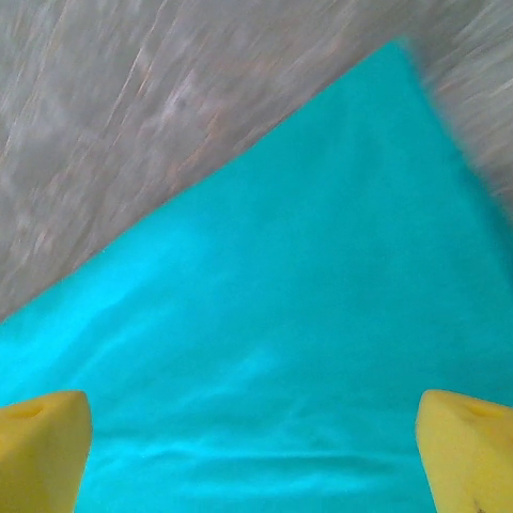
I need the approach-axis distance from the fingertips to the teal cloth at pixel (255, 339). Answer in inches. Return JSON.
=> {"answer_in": 3.1}
